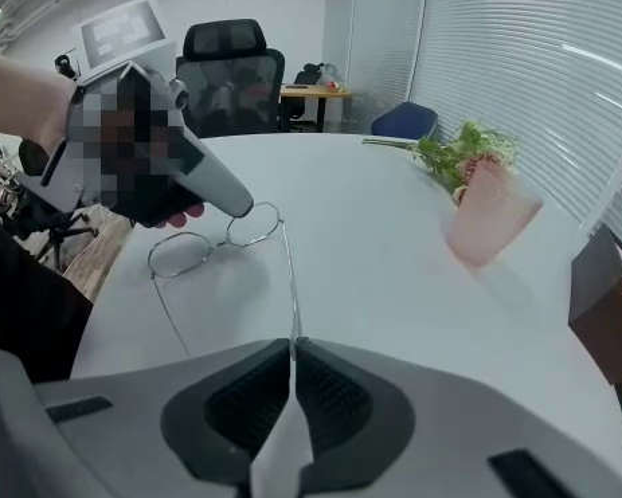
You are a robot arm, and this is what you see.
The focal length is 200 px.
extra camera distance pixel x=144, y=240 compared to pixel x=135, y=90 (inches): 4.6
pixel x=149, y=326 depth (inches): 5.1
est. distance pixel x=149, y=326 to pixel x=418, y=214 (inches): 12.8
excess range of pixel x=285, y=152 relative to pixel x=418, y=214 (inches): 4.4
range pixel x=144, y=240 to pixel x=380, y=297 (inches): 10.1
farther from viewpoint pixel x=380, y=297 vs pixel x=231, y=146: pixel x=231, y=146
